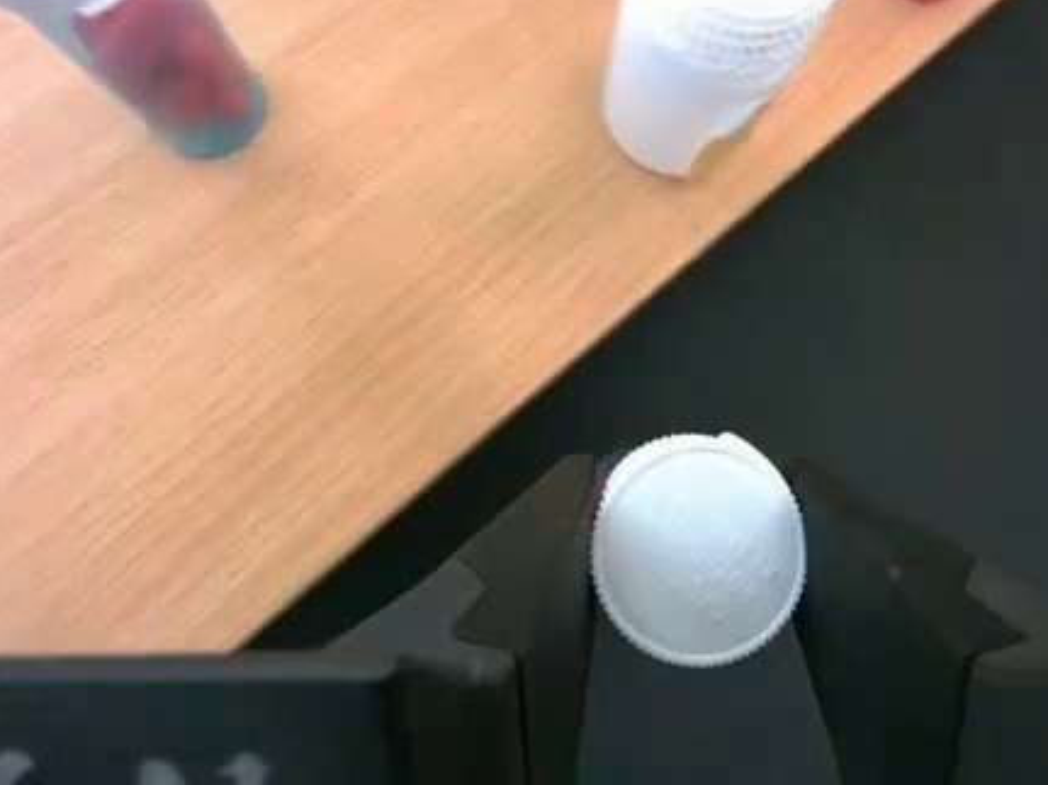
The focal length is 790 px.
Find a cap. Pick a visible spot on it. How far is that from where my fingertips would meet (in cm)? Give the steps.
Where the fingertips would meet: at (692, 493), depth ≈ 11.0 cm
Cap: at (696, 533), depth ≈ 8.9 cm
Forward = object depth - fingertip depth = 8.9 - 11.0 = -2.1 cm
Right of the fingertips ≈ -0.1 cm
Down from the fingertips ≈ 0.1 cm
Distance = √(forward² + right² + down²) = √((-2.1)² + (-0.1)² + 0.1²) = 2.1 cm
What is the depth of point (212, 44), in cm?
12.5
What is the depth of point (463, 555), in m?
0.08
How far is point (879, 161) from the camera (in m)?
0.21
